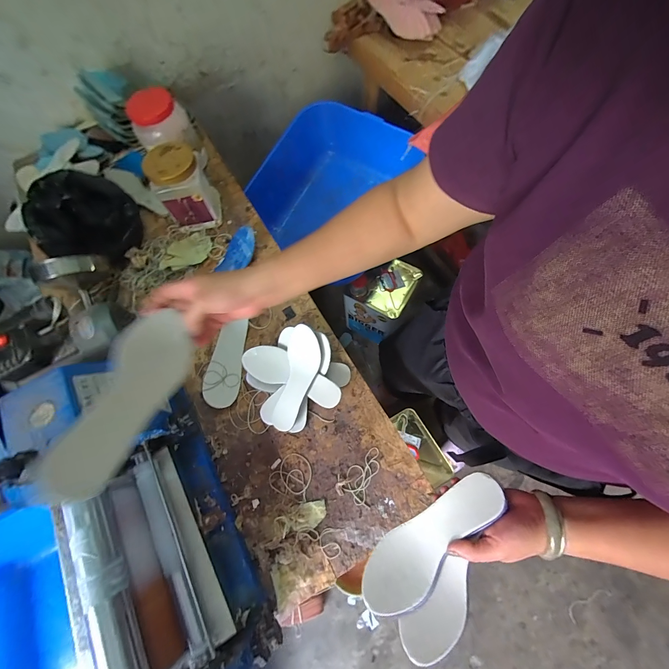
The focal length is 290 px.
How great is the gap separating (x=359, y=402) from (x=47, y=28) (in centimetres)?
124.4

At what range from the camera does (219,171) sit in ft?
2.937

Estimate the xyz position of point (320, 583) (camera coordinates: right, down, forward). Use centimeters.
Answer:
(-2.5, 44.6, 52.8)

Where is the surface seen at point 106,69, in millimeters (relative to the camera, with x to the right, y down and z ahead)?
(-708, -822, 916)

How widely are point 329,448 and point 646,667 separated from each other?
1374 millimetres

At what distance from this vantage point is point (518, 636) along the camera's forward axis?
3.316ft

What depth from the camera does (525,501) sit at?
1.160 ft

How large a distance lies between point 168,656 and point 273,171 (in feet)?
4.045

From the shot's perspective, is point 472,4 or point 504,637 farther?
point 472,4

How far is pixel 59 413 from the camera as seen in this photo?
1.428 feet

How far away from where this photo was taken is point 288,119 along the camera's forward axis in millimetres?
1412

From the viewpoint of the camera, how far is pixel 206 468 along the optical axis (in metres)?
0.575

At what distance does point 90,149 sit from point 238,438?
3.080 feet

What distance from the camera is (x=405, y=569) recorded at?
0.371 metres

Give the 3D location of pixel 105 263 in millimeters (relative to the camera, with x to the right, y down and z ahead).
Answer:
(-545, -170, 703)

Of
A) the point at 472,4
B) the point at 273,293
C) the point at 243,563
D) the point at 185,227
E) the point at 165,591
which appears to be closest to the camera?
the point at 273,293

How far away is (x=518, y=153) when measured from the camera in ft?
0.637

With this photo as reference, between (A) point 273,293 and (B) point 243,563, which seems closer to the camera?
(A) point 273,293

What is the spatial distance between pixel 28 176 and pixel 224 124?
70.4 centimetres

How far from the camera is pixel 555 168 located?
179mm

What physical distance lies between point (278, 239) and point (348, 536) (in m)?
1.034

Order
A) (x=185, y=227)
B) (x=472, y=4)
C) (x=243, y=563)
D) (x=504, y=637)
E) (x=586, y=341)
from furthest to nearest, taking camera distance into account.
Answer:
(x=472, y=4) → (x=504, y=637) → (x=185, y=227) → (x=243, y=563) → (x=586, y=341)
